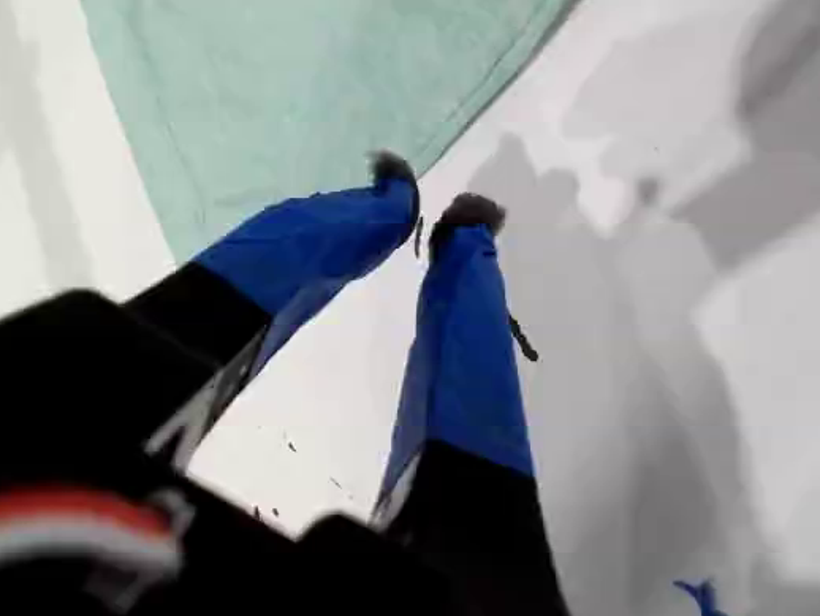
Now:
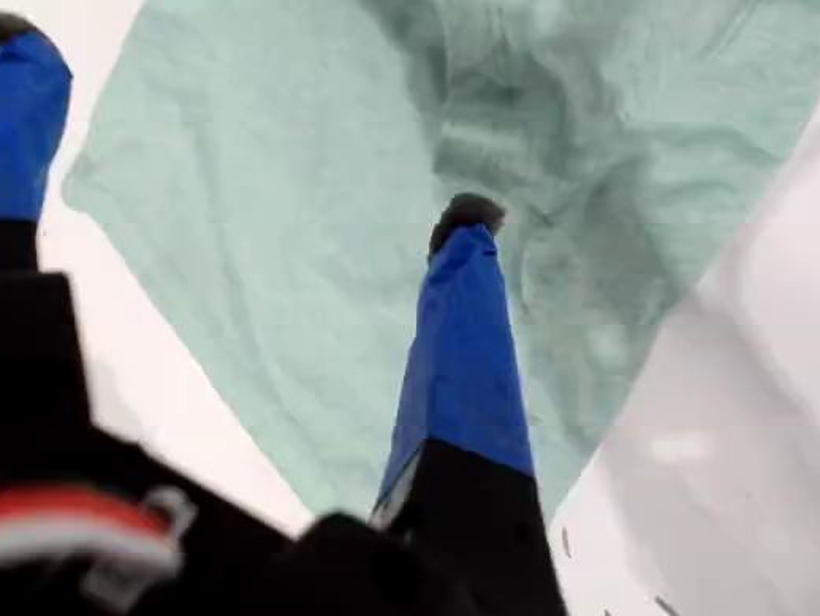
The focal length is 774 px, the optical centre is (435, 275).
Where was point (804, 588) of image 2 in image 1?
[724, 470]
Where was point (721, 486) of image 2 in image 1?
[645, 289]
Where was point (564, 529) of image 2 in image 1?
hidden
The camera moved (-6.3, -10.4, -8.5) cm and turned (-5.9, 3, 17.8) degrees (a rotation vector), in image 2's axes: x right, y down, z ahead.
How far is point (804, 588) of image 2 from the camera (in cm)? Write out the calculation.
Match in image 1: (724, 470)
Lens distortion: small
Without the rotation = (724, 470) rotated by (5.9, -3, -17.8) degrees = (707, 298)
Disparity in y = 298 - 588 = -290 px
Pixels from centre = 298 - 275 = 23 px
Depth = (focal length * move down - pixels from centre * move ahead) / disparity = (774 * (-10.4) - 23 * (-8.5)) / (-290) = (-8049.6 - (-195.5)) / (-290) = -7854.1 / (-290) = 27.1 cm
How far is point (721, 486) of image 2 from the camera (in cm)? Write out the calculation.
Match in image 1: (645, 289)
Lens distortion: small
Without the rotation = (645, 289) rotated by (5.9, -3, -17.8) degrees = (586, 152)
Disparity in y = 152 - 486 = -334 px
Pixels from centre = 152 - 275 = -123 px
Depth = (focal length * move down - pixels from centre * move ahead) / disparity = (774 * (-10.4) - (-123) * (-8.5)) / (-334) = (-8049.6 - 1045.5) / (-334) = -9095.1 / (-334) = 27.2 cm
